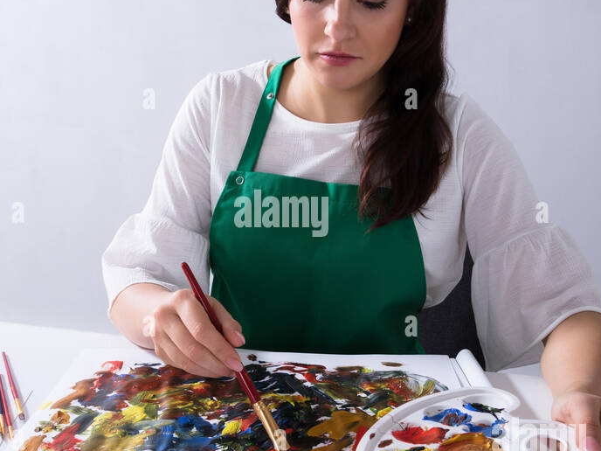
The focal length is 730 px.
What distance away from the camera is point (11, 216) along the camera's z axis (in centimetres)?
260

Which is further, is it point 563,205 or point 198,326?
point 563,205

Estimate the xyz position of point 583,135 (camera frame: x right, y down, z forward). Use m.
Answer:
(0.81, -0.26, 2.12)

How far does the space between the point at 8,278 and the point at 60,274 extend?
221 millimetres

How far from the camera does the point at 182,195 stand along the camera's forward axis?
1.14 m

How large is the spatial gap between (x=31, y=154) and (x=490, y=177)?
190 centimetres

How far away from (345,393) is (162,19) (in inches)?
73.2

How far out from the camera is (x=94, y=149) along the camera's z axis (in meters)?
2.48

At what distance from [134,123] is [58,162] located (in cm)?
32

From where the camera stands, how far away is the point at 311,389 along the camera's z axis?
77 cm

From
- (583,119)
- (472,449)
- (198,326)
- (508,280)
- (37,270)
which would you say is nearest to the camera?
(472,449)

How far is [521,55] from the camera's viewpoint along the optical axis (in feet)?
6.97

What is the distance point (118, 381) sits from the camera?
793mm

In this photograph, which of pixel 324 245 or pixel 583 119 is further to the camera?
pixel 583 119

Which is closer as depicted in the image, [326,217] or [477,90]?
[326,217]

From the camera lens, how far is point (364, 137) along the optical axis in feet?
3.62

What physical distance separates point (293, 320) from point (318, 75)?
1.20 ft

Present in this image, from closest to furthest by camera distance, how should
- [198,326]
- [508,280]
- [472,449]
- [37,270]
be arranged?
1. [472,449]
2. [198,326]
3. [508,280]
4. [37,270]

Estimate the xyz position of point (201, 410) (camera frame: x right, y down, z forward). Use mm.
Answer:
(-101, 189, 732)

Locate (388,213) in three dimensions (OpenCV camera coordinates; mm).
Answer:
(126, -16, 1051)

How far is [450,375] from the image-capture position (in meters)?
0.81

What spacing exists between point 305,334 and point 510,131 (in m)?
1.32

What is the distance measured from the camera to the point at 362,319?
1075mm
